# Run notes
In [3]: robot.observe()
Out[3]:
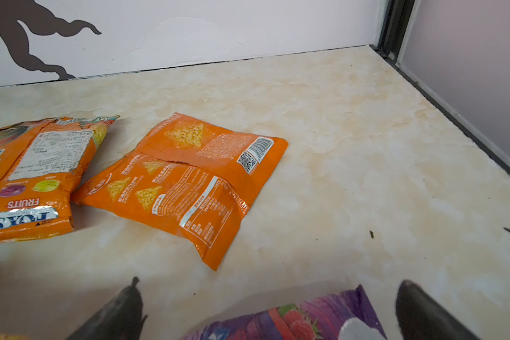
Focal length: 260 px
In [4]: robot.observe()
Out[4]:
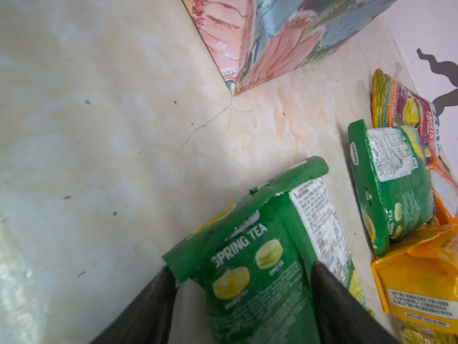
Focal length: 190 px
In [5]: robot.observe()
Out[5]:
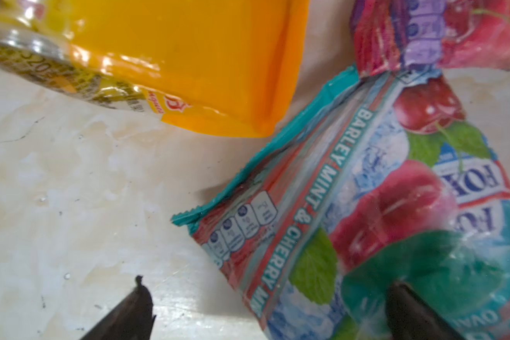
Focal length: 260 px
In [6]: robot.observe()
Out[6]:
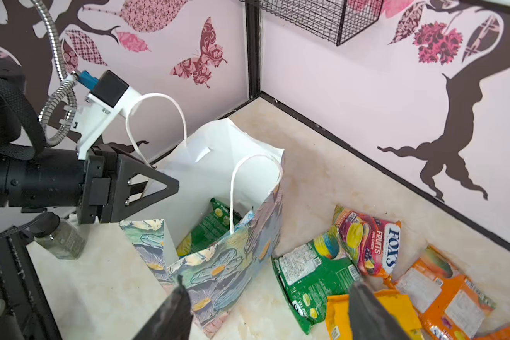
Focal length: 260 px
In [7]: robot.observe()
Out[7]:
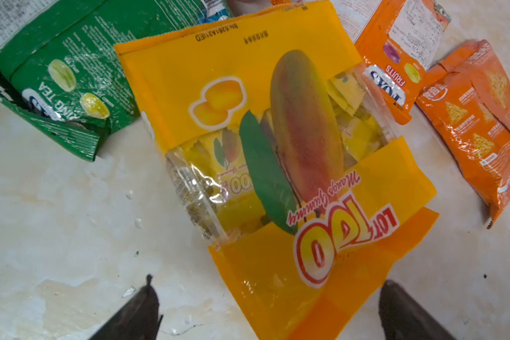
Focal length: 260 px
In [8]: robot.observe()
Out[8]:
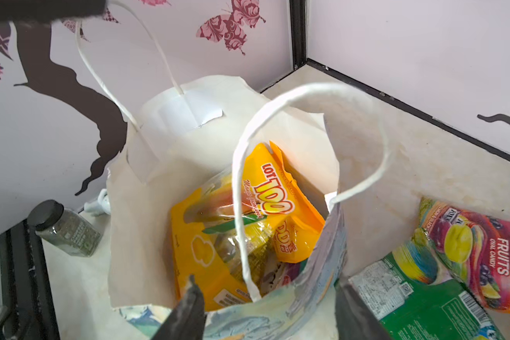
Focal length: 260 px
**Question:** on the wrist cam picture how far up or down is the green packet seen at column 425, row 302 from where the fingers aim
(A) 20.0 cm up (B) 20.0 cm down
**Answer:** B

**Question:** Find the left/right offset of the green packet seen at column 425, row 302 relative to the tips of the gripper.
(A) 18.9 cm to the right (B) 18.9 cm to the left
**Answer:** A

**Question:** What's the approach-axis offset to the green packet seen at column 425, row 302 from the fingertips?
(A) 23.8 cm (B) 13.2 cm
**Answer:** B

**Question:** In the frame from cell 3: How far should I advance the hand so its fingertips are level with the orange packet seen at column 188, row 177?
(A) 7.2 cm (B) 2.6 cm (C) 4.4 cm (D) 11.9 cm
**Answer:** D

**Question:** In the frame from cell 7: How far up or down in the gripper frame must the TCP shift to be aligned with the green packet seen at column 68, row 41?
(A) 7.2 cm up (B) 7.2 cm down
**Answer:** A

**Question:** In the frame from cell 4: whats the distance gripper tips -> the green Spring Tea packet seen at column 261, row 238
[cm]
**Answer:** 1.9 cm

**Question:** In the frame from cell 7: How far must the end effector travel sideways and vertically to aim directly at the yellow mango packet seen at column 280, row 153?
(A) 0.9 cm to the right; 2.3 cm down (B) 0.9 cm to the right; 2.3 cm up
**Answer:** B

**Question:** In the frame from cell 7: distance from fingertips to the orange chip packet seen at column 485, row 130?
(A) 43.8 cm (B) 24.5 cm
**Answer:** B

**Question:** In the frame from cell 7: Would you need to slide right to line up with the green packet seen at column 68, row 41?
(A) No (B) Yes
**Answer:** A

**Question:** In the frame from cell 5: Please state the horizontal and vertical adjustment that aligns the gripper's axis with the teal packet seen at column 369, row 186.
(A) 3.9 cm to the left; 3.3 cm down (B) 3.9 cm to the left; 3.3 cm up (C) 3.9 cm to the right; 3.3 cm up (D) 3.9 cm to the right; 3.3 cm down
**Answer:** C

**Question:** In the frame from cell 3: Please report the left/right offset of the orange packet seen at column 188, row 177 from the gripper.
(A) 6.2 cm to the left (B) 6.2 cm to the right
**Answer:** A

